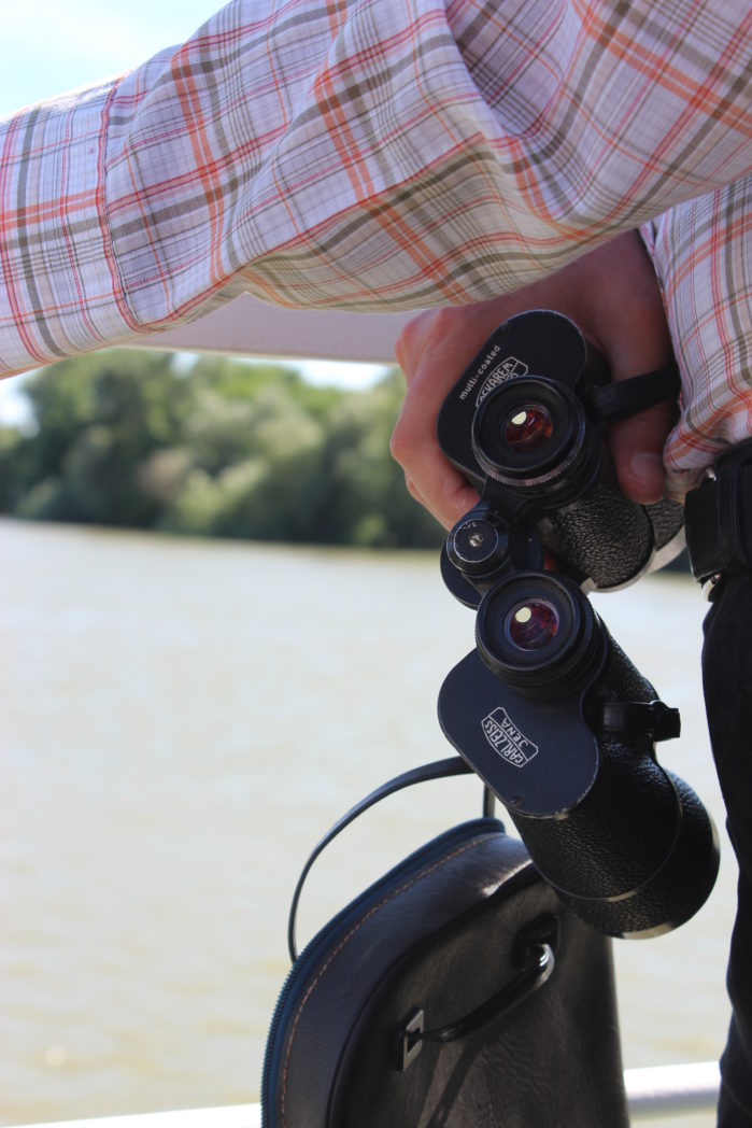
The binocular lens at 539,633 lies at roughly 21.1 inches from the camera.
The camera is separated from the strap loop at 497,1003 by 22.6 inches.
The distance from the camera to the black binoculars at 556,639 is 20.9 inches.
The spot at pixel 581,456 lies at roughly 21.6 inches from the camera.
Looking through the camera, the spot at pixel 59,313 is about 21.1 inches away.
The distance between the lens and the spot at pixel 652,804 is 21.6 inches.
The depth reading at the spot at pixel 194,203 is 20.9 inches.
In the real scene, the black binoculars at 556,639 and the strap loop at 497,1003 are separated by 5.1 inches, point to point.
